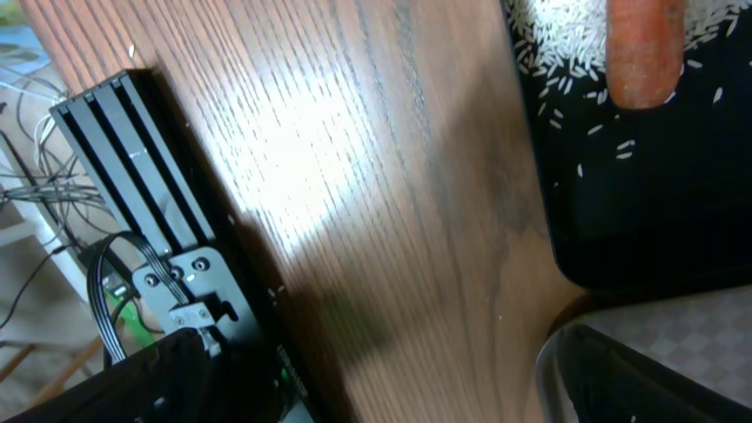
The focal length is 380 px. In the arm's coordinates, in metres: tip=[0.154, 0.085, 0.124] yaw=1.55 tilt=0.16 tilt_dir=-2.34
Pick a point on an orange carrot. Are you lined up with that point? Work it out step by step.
Orange carrot: pixel (646, 21)
Going straight down, the gripper lands at: (405, 190)
Offset right in the image ≈ 0.099 m
Offset up in the image ≈ 0.086 m
Image right, in the arm's axes = (cos(yaw), sin(yaw)) = (cos(1.55), sin(1.55)) = (0.021, 1.000)
Image up, in the arm's axes = (-sin(yaw), cos(yaw)) = (-1.000, 0.021)
Move = offset right × image right + offset up × image up = 0.099 × (0.021, 1.000) + 0.086 × (-1.000, 0.021) = (-0.084, 0.101) m
Goal = tip + move = (0.154, 0.085) + (-0.084, 0.101) = (0.070, 0.186) m
Length of the move = √((-0.084)² + 0.101²) = 0.131 m
Lined up (within 0.02 m)? 0.131 ≥ 0.02, so no
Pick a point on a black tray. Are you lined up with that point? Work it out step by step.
Black tray: pixel (649, 217)
Going straight down, the gripper lands at: (405, 190)
Offset right in the image ≈ 0.133 m
Offset up in the image ≈ -0.008 m
Image right, in the arm's axes = (cos(yaw), sin(yaw)) = (cos(1.55), sin(1.55)) = (0.021, 1.000)
Image up, in the arm's axes = (-sin(yaw), cos(yaw)) = (-1.000, 0.021)
Move = offset right × image right + offset up × image up = 0.133 × (0.021, 1.000) + (-0.008) × (-1.000, 0.021) = (0.011, 0.133) m
Goal = tip + move = (0.154, 0.085) + (0.011, 0.133) = (0.165, 0.218) m
Length of the move = √(0.011² + 0.133²) = 0.133 m
Lined up (within 0.02 m)? 0.133 ≥ 0.02, so no
